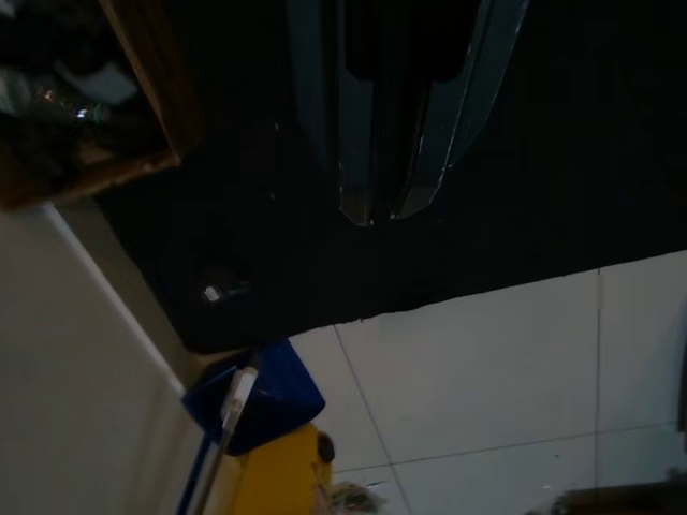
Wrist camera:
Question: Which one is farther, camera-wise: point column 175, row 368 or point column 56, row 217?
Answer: Probably point column 175, row 368.

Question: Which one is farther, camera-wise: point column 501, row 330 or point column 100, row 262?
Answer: Probably point column 501, row 330.

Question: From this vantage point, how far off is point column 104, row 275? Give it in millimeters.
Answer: It's about 810mm away.

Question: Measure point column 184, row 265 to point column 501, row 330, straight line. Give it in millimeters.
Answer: Best guess: 702mm.

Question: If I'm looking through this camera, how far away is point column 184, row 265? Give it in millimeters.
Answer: Roughly 866mm.

